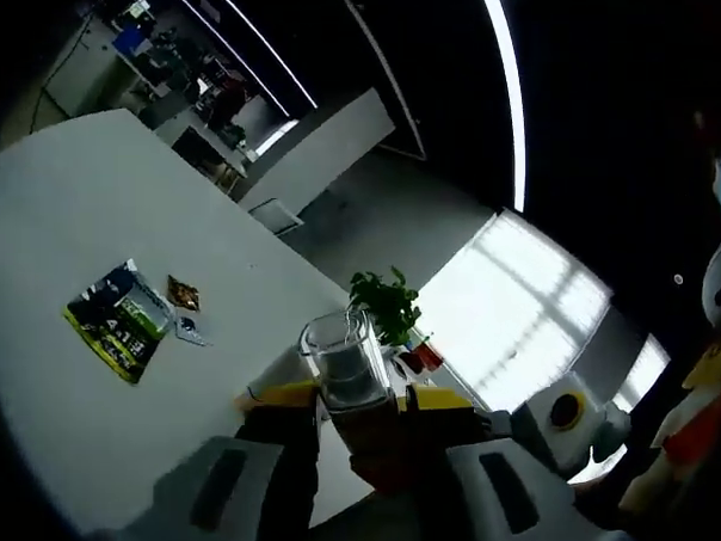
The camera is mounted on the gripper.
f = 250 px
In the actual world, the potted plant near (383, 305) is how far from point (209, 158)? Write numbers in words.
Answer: Three hundred nineteen centimetres
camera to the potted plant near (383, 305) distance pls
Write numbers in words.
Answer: One hundred nine centimetres
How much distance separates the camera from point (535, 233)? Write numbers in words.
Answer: Two hundred forty-two centimetres
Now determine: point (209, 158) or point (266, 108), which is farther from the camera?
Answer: Point (266, 108)
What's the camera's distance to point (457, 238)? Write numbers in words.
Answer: Two hundred eighty-two centimetres
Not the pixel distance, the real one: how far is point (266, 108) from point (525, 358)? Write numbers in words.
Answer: Six hundred sixty-seven centimetres
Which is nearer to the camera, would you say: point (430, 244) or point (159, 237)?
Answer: Point (159, 237)
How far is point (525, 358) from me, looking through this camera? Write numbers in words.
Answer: One hundred ninety-eight centimetres
